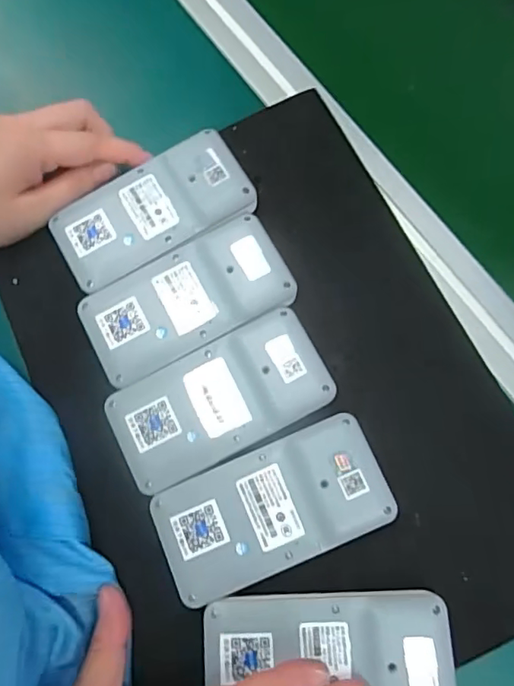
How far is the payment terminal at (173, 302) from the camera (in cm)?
32.0
